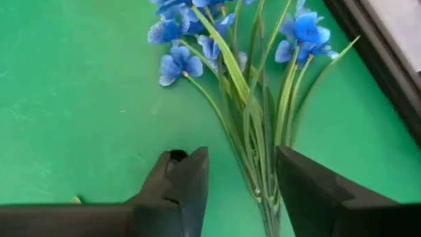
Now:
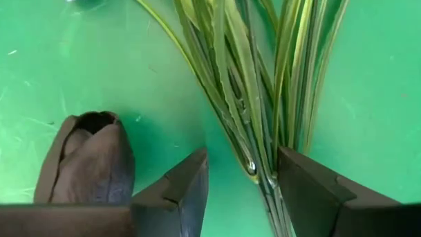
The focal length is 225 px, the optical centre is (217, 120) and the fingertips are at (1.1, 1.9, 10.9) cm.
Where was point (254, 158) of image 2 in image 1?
[259, 186]
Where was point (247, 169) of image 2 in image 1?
[254, 193]
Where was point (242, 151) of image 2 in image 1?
[252, 181]
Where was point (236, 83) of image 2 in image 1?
[252, 141]
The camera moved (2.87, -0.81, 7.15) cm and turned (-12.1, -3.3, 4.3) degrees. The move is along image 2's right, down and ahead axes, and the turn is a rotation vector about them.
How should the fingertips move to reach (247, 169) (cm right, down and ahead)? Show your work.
In image 1: (254, 193)
Lens distortion: small
With the camera's turn undone = (254, 193) rotated by (12.1, 3.3, -4.3) degrees = (269, 140)
Shift in y = 140 - 169 = -29 px
Pixels from centre = 140 - 120 = 20 px
Depth = (focal length · move down - pixels from centre · move ahead) / shift = (225 · (-0.81) - 20 · 7.15) / (-29) = (-182.25 - 143) / (-29) = -325.25 / (-29) = 11.2 cm
Right of the camera = (x - centre x) · depth / focal length = (247 - 217) · 11.2 / 225 = 1.5 cm
Down from the camera = (y - centre y) · depth / focal length = (169 - 120) · 11.2 / 225 = 2.4 cm
Offset = (right, down, depth) - fingertips = (1.5, 2.4, 11.2) - (1.1, 1.9, 10.9) = (0.4, 0.5, 0.3) cm
Would the fingertips close on that exact spot? yes
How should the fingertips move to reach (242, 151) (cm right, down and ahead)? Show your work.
In image 1: (252, 181)
Lens distortion: small
With the camera's turn undone = (252, 181) rotated by (12.1, 3.3, -4.3) degrees = (267, 129)
Shift in x = 267 - 242 = 25 px
Pixels from centre = 267 - 217 = 50 px
Depth = (focal length · move right - pixels from centre · move ahead) / shift = (225 · 2.87 - 50 · 7.15) / 25 = (645.75 - 357.5) / 25 = 288.25 / 25 = 11.5 cm
Right of the camera = (x - centre x) · depth / focal length = (242 - 217) · 11.5 / 225 = 1.3 cm
Down from the camera = (y - centre y) · depth / focal length = (151 - 120) · 11.5 / 225 = 1.6 cm
Offset = (right, down, depth) - fingertips = (1.3, 1.6, 11.5) - (1.1, 1.9, 10.9) = (0.2, -0.3, 0.6) cm
Would the fingertips close on that exact spot? maybe
